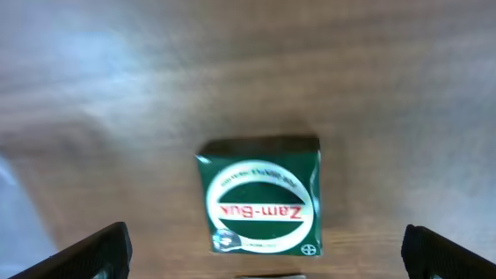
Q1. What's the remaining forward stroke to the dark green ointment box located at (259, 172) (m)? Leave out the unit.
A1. 0.052

